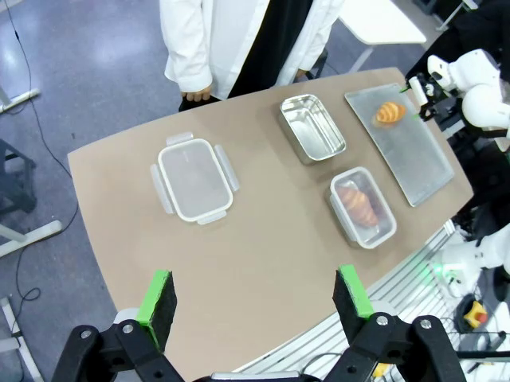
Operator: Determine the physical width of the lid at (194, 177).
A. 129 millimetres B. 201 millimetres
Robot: A.
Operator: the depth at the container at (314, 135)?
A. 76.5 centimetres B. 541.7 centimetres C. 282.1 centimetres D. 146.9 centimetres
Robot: A.
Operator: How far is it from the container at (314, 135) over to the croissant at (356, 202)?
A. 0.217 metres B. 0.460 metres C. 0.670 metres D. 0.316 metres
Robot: A.
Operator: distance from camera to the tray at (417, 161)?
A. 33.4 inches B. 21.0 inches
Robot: A.
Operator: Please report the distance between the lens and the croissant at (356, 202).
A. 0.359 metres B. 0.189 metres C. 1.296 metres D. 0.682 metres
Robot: D.
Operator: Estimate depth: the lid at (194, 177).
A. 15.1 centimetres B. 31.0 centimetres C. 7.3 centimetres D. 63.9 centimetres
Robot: D.
